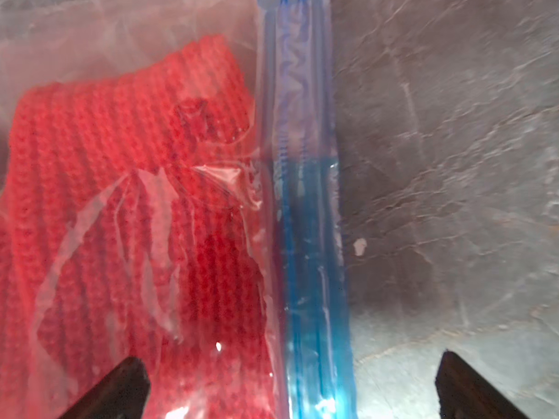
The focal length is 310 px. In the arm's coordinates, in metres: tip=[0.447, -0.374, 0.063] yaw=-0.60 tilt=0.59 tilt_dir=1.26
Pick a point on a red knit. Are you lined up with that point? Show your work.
Red knit: at (117, 268)
Going straight down, the gripper lands at: (311, 321)
Error right in the picture ≈ -0.069 m
Error up in the picture ≈ 0.025 m
Picture right, in the arm's axes = (cos(yaw), sin(yaw)) = (cos(-0.60), sin(-0.60)) = (0.825, -0.565)
Picture up, in the arm's axes = (-sin(yaw), cos(yaw)) = (0.565, 0.825)
Move = error right * picture right + error up * picture up = -0.069 * (0.825, -0.565) + 0.025 * (0.565, 0.825) = (-0.043, 0.060) m
Target = tip + move = (0.447, -0.374) + (-0.043, 0.060) = (0.404, -0.314) m
Distance to move = sqrt((-0.043)^2 + 0.060^2) = 0.074 m
Lined up (within 0.02 m)? 0.074 >= 0.02, so no
